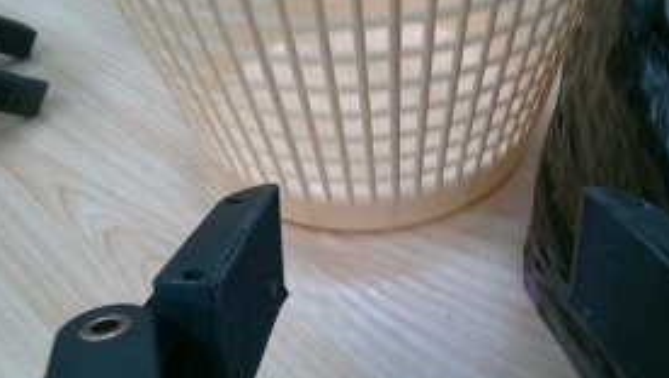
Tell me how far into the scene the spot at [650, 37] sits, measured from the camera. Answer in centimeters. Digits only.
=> 10.9
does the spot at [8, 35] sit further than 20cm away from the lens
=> Yes.
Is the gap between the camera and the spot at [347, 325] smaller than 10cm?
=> No.
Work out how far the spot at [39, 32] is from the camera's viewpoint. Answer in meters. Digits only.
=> 0.397
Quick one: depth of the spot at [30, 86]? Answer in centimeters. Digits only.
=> 31.6
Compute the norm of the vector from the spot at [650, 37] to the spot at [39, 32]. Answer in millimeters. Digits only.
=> 410
